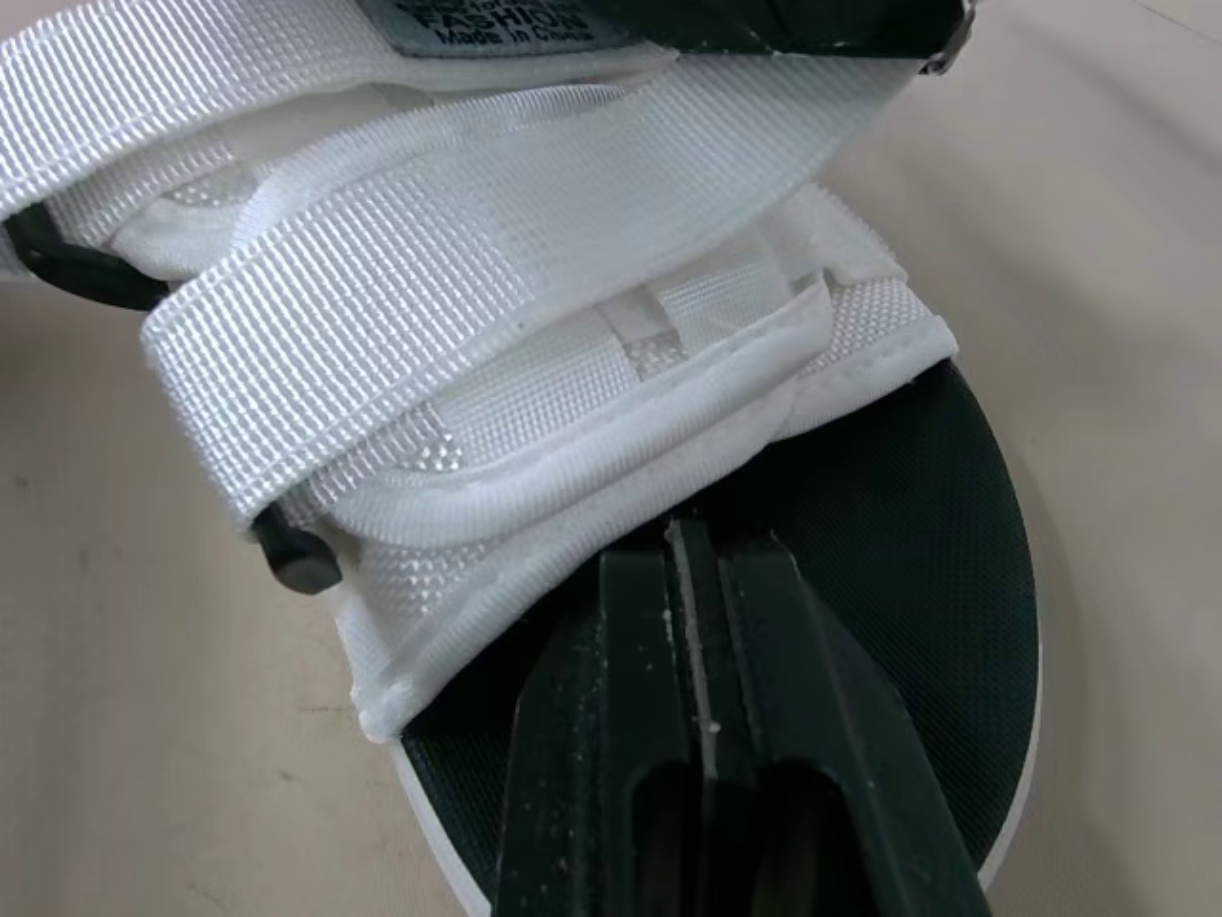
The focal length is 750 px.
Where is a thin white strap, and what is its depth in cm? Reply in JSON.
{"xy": [405, 277], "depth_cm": 7.9}
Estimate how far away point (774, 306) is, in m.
0.093
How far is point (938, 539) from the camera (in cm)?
10.4
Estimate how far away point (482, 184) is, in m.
0.086
